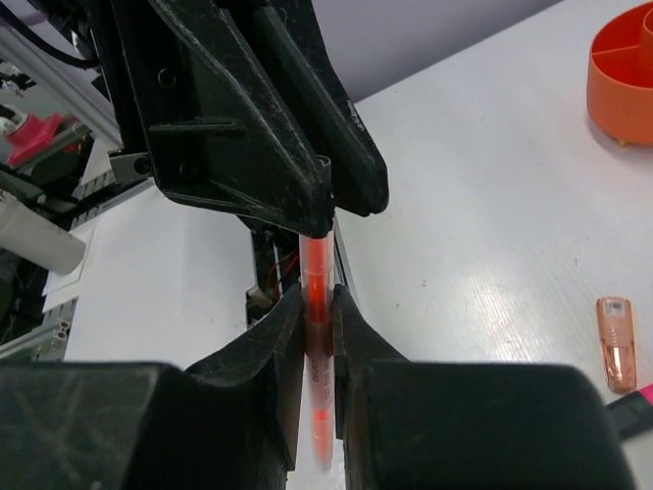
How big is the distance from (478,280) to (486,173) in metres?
0.157

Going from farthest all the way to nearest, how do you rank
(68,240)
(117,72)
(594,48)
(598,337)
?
(68,240)
(594,48)
(598,337)
(117,72)

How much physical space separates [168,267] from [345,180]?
64.4 centimetres

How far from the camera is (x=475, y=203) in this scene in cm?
50.2

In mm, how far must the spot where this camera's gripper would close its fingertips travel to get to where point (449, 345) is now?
314

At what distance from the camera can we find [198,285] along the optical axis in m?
0.629

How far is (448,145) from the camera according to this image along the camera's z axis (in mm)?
574

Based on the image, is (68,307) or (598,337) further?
(68,307)

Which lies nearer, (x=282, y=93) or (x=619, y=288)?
(x=282, y=93)

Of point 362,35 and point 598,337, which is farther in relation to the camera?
point 362,35

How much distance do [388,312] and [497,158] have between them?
25.2cm

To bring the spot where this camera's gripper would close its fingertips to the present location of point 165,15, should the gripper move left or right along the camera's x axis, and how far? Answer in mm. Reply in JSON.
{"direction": "left", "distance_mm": 39}

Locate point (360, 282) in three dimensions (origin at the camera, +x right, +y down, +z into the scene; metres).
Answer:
(0.032, 0.051, 0.512)

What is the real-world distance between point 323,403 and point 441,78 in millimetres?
635

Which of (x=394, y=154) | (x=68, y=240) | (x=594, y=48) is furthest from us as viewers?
(x=68, y=240)

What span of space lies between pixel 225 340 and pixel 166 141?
1.502 feet

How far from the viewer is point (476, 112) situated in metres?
0.586

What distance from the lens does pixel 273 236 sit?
0.592m

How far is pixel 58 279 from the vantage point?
80.8 cm

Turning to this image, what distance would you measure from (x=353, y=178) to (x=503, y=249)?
39.9cm

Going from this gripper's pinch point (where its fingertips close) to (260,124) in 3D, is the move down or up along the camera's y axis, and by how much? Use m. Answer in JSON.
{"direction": "up", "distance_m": 0.047}

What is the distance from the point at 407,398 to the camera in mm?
32

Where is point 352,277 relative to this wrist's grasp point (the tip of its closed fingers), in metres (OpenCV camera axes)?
(0.028, 0.026, 0.372)

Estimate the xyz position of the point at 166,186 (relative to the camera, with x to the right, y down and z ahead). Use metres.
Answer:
(-0.058, -0.019, 0.138)

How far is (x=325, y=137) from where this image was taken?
0.107 meters

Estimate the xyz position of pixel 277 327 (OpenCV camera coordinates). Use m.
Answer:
(-0.015, 0.021, 0.100)

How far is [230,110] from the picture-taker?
0.354ft
